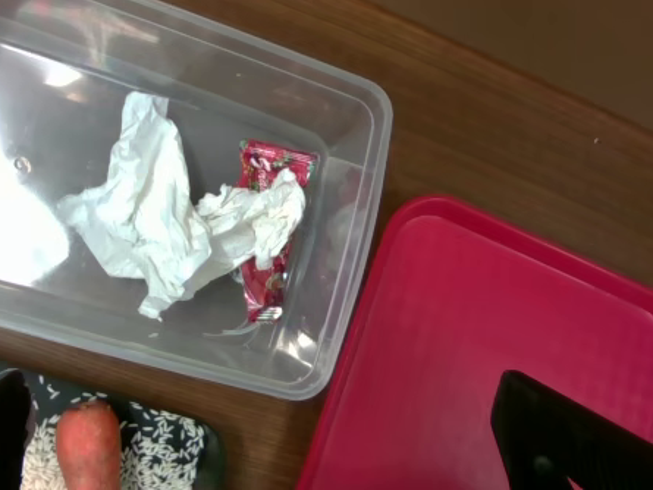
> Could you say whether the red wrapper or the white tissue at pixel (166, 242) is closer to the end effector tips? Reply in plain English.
The white tissue.
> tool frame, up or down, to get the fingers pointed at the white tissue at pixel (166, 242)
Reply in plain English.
Move down.
